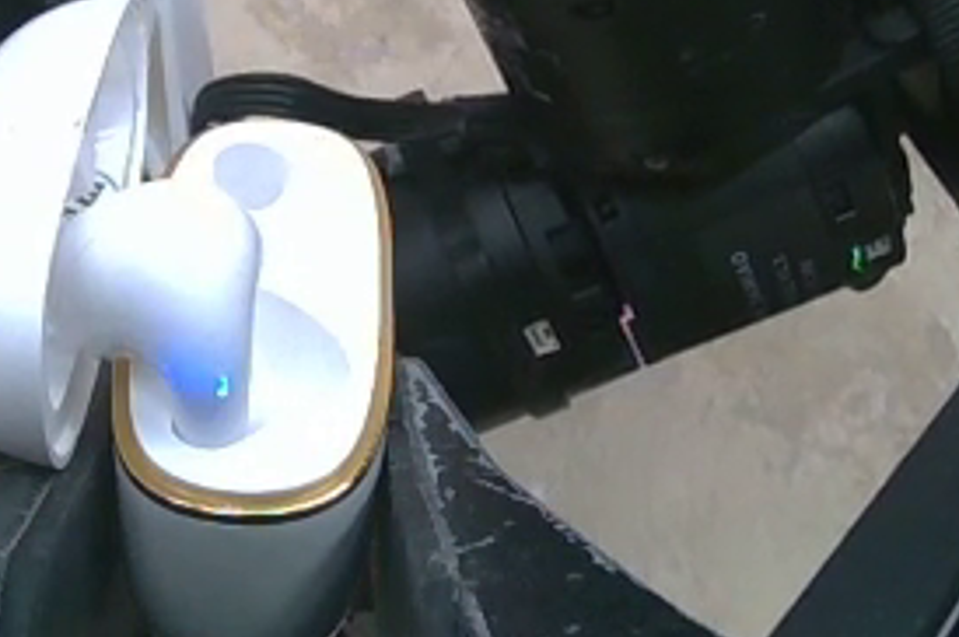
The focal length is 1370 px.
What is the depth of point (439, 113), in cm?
25.3
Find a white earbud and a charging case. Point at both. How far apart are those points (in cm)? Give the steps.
White earbud: at (152, 281), depth ≈ 10.2 cm
Charging case: at (246, 533), depth ≈ 10.3 cm
Difference across the image ≈ 2.0 cm
Depth difference = 10.3 − 10.2 = 0.1 cm
Straight-line distance = √(difference across the image² + depth difference²) = √(2.0² + 0.1²) = 2.0 cm
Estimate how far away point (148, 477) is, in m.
0.104
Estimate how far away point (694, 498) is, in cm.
40.1
